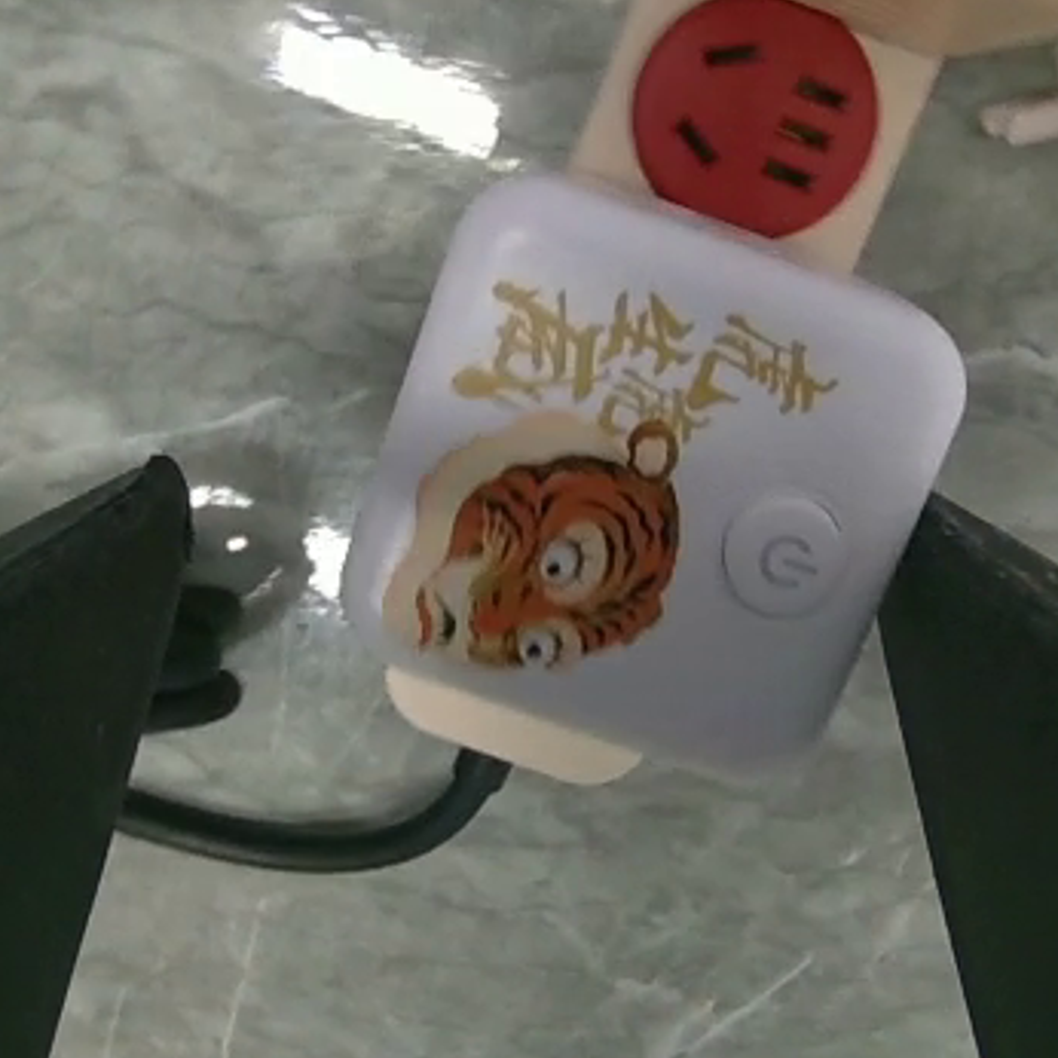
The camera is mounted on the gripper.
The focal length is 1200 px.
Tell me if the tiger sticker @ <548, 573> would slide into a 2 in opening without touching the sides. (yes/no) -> yes
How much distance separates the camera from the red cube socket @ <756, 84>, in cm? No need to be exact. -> 18 cm
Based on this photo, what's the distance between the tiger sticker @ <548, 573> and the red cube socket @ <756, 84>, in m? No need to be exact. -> 0.08 m
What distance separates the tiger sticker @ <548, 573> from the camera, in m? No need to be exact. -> 0.13 m
